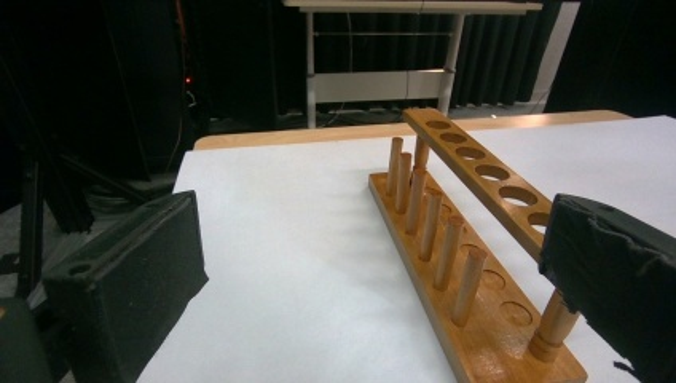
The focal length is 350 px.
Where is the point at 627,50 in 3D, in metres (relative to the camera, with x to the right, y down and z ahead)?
(1.066, -0.522, 1.267)

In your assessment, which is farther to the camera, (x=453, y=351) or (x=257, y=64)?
(x=257, y=64)

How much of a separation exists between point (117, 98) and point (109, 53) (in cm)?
15.1

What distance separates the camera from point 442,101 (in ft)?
6.186

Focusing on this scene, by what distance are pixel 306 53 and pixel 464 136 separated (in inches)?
58.97

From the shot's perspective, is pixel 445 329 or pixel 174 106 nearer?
pixel 445 329

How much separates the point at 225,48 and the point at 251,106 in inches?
12.13

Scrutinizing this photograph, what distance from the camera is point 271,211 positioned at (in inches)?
13.41

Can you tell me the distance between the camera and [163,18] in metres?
1.171

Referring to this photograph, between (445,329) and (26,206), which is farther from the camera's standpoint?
(26,206)

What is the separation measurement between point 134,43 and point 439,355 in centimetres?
137.0

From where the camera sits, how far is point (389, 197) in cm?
33.9

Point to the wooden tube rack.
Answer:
(463,240)

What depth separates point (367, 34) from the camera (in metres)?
1.968

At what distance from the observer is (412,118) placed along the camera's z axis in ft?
1.084

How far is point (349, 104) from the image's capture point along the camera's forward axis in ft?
7.619

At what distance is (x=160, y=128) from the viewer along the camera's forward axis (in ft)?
4.449

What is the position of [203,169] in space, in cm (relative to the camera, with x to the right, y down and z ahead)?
(-16.0, -2.6, 40.9)
